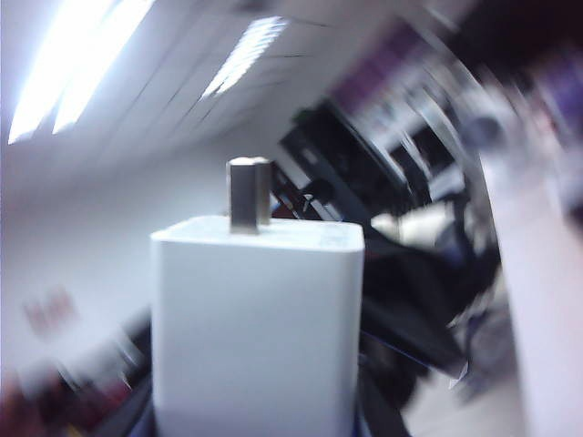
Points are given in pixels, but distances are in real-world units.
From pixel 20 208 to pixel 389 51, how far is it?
4126mm

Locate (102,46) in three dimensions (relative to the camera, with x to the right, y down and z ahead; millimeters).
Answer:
(-1200, -1053, 2572)

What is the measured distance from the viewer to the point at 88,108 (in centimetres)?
301.5

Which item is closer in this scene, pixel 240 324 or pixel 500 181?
pixel 240 324

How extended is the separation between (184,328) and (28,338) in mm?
3360

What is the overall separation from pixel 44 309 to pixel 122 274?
64.9 cm

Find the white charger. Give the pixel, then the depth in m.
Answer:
(258, 328), 0.086 m

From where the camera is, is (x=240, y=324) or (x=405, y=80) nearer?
(x=240, y=324)

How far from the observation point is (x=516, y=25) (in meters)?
1.216

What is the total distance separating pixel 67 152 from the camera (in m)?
3.264

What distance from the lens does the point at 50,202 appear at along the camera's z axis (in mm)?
3476

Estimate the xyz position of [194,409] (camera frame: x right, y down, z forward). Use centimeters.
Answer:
(-2.2, 4.0, 8.8)

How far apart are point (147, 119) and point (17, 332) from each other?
6.515ft

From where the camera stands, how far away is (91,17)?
2338 millimetres

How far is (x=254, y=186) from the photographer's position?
9.1cm

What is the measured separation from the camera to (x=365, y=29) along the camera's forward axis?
492.7 centimetres

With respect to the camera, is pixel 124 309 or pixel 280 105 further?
pixel 280 105

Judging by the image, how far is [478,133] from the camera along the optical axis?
144.8cm
